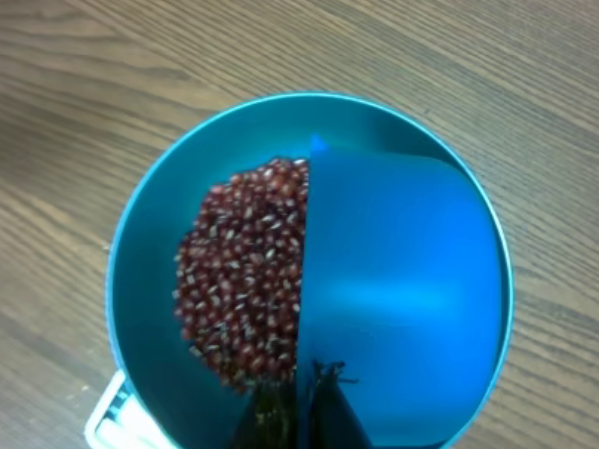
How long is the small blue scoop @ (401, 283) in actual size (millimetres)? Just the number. 71
